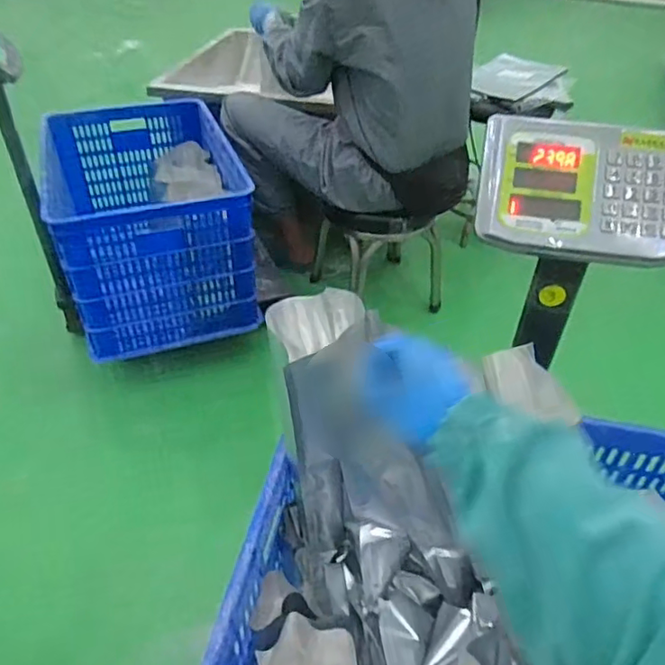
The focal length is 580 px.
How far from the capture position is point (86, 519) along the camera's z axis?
107.0 centimetres

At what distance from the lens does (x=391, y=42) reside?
1131 mm

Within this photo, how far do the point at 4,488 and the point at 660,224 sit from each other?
119.3 centimetres

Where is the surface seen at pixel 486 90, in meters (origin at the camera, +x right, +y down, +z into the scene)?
(0.443, -0.697, 1.659)

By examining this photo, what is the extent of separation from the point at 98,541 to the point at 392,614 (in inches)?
24.07

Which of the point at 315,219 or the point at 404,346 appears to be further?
the point at 315,219

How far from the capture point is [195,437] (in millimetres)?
1258

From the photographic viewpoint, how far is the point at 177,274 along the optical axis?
1.257 metres

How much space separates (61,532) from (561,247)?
957 millimetres

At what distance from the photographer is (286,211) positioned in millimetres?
1671

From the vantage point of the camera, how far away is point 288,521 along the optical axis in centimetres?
71.0

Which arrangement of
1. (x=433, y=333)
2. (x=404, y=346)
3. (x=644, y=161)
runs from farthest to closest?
1. (x=433, y=333)
2. (x=644, y=161)
3. (x=404, y=346)

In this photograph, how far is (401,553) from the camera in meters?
0.703

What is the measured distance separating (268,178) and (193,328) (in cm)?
52.7

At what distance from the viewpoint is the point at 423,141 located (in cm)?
129.2

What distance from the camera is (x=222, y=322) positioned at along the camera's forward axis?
135.4 centimetres

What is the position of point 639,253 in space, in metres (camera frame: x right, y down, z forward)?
(0.335, -0.086, 0.628)

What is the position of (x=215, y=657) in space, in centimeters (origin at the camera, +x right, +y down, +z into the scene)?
(-10.5, 29.2, 51.8)

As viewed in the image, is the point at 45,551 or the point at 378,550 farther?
the point at 45,551

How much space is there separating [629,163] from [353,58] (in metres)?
0.697

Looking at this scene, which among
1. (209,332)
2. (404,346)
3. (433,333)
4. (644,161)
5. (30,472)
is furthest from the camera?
(433,333)

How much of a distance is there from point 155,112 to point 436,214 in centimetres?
79.1

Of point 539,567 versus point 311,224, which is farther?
point 311,224
